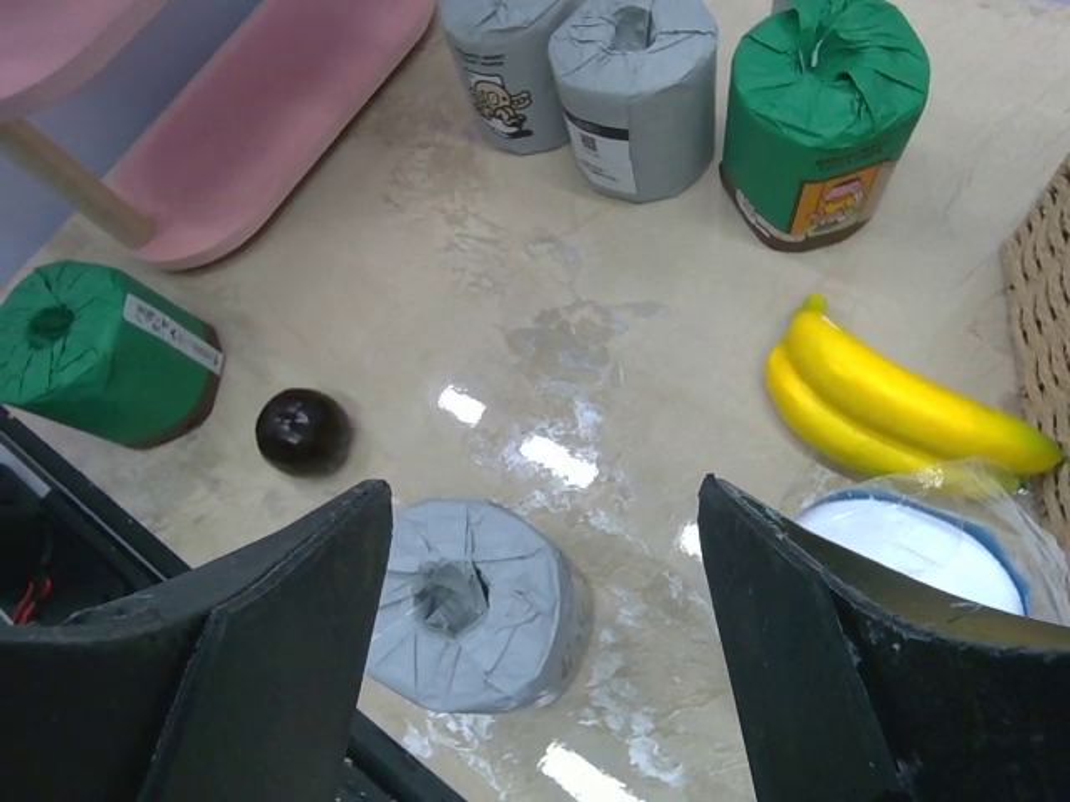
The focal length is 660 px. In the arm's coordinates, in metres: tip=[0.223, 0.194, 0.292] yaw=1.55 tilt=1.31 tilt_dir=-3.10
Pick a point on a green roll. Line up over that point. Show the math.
Green roll: pixel (106, 360)
Going straight down, the gripper lands at: (648, 624)
Offset right in the picture ≈ -0.334 m
Offset up in the picture ≈ 0.159 m
Picture right, in the arm's axes = (cos(yaw), sin(yaw)) = (cos(1.55), sin(1.55)) = (0.021, 1.000)
Picture up, in the arm's axes = (-sin(yaw), cos(yaw)) = (-1.000, 0.021)
Move = offset right * picture right + offset up * picture up = -0.334 * (0.021, 1.000) + 0.159 * (-1.000, 0.021) = (-0.166, -0.331) m
Goal = tip + move = (0.223, 0.194) + (-0.166, -0.331) = (0.057, -0.137) m
Distance to move = sqrt((-0.166)^2 + (-0.331)^2) = 0.370 m
Lined up to begin with (within 0.02 m)? 0.370 >= 0.02, so no
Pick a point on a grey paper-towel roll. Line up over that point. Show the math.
Grey paper-towel roll: pixel (632, 62)
Going straight down, the gripper lands at: (648, 624)
Offset right in the picture ≈ 0.020 m (measured in the arm's xy plane; from this camera angle, the point appears left of the landing spot)
Offset up in the picture ≈ 0.326 m
Picture right, in the arm's axes = (cos(yaw), sin(yaw)) = (cos(1.55), sin(1.55)) = (0.021, 1.000)
Picture up, in the arm's axes = (-sin(yaw), cos(yaw)) = (-1.000, 0.021)
Move = offset right * picture right + offset up * picture up = 0.020 * (0.021, 1.000) + 0.326 * (-1.000, 0.021) = (-0.326, 0.027) m
Goal = tip + move = (0.223, 0.194) + (-0.326, 0.027) = (-0.103, 0.221) m
Distance to move = sqrt((-0.326)^2 + 0.027^2) = 0.327 m
Lined up to begin with (within 0.02 m)? 0.327 >= 0.02, so no
